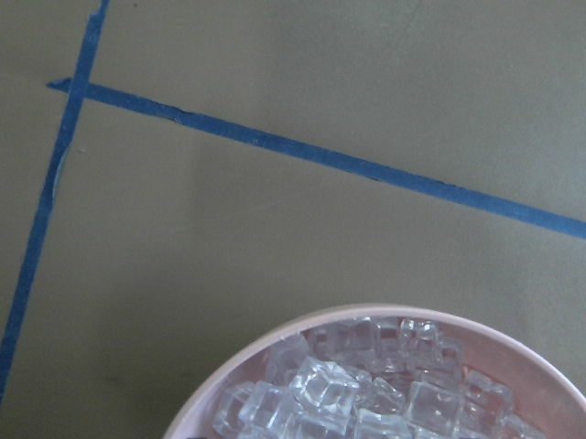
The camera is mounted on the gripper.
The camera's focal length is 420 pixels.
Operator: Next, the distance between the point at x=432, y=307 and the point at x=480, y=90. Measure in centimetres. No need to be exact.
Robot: Roughly 14 centimetres
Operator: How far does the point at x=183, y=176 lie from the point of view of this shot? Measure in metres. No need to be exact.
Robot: Roughly 0.26 metres
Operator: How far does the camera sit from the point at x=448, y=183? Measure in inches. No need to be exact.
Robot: Roughly 10 inches
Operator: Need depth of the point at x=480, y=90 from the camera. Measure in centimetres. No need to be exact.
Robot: Roughly 26 centimetres
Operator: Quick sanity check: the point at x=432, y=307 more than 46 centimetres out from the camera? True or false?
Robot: False
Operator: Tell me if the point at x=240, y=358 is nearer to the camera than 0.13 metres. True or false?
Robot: False
